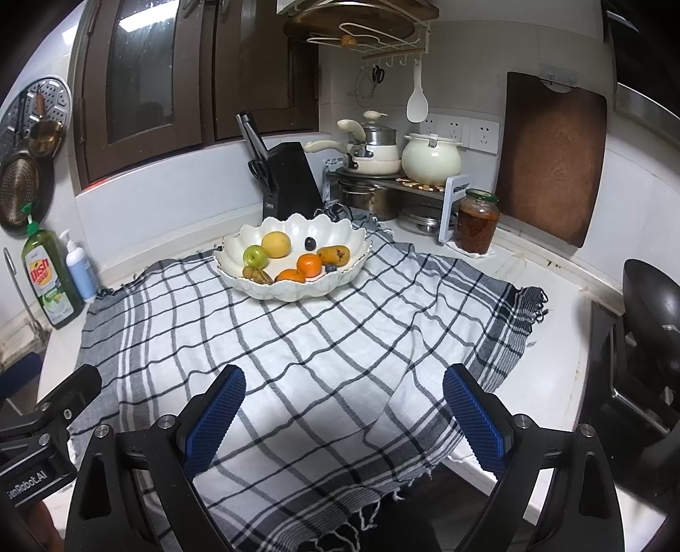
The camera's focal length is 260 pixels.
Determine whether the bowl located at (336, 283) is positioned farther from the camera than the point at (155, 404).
yes
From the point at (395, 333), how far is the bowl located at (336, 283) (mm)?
about 115 mm
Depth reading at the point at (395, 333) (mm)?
about 364 mm
